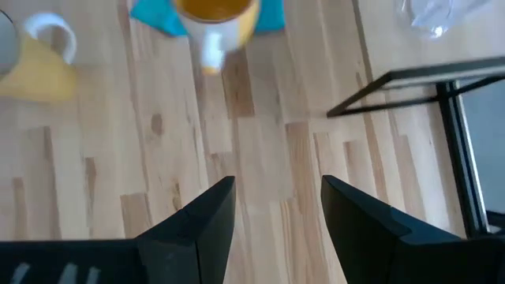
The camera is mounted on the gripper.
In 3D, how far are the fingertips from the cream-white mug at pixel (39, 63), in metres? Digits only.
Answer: 0.36
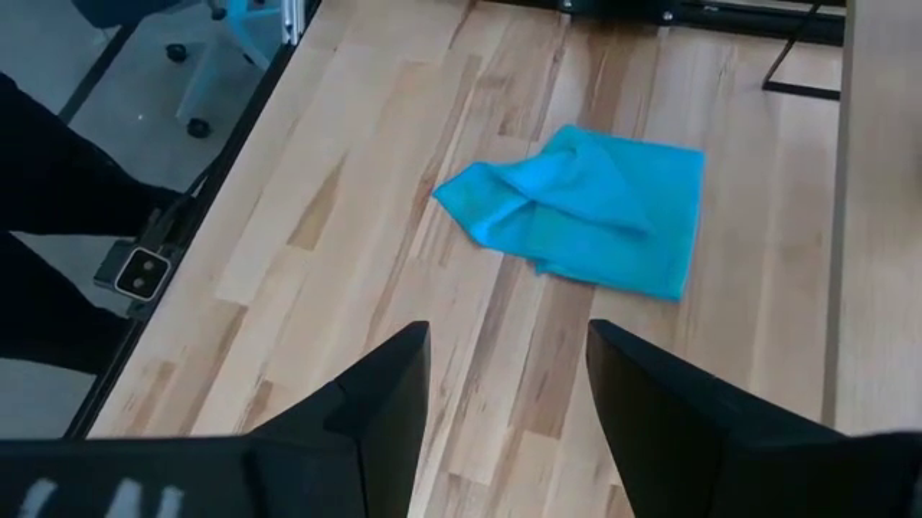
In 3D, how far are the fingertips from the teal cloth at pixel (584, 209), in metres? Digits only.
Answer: 0.33
